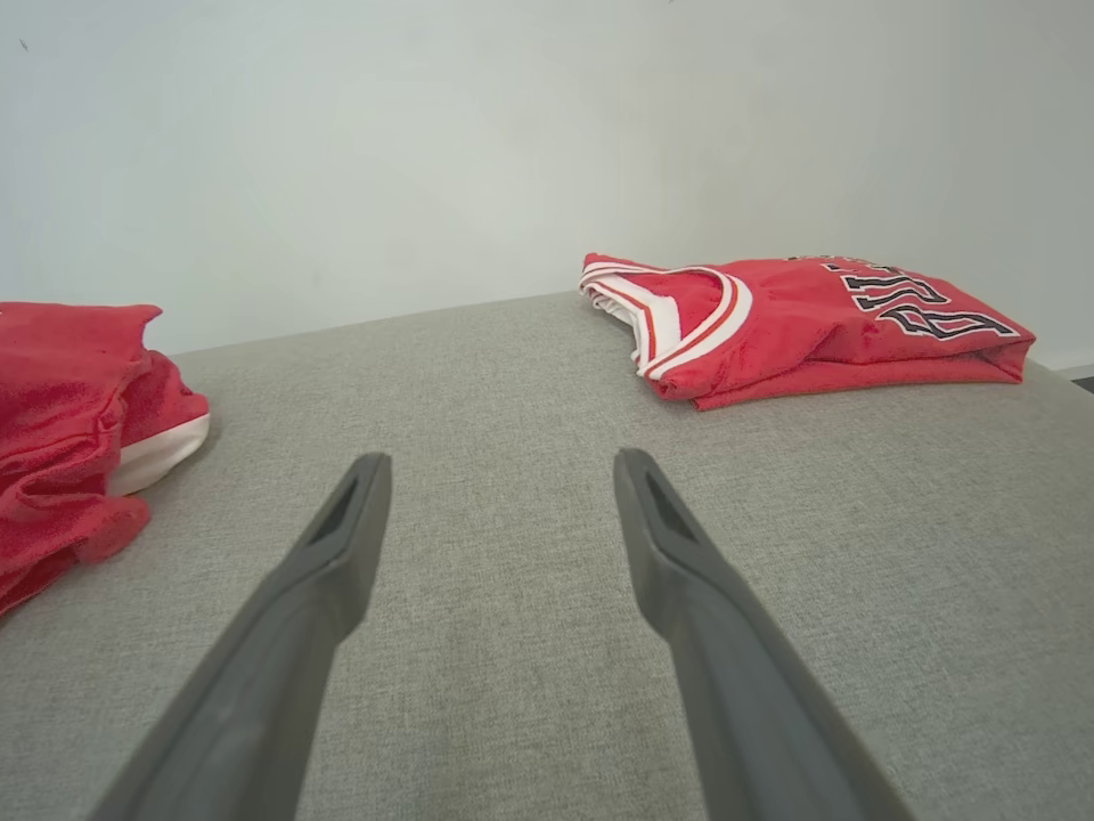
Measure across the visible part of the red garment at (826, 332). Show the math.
Real size ≈ 20.6 cm
Edge pixels: (634, 331), (1031, 335)
Size in pixels = √((1031 − 634)² + (335 − 331)²) = 397 px
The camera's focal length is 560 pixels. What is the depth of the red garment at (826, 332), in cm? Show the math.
Distance = focal length × real size / size in pixels = 560 × 20.6 / 397 = 29.1 cm
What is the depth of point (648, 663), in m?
0.18
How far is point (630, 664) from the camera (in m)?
0.18
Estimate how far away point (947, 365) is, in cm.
28.5
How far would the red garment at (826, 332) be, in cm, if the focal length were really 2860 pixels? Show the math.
Distance = focal length × real size / size in pixels = 2860 × 20.6 / 397 = 148.4 cm
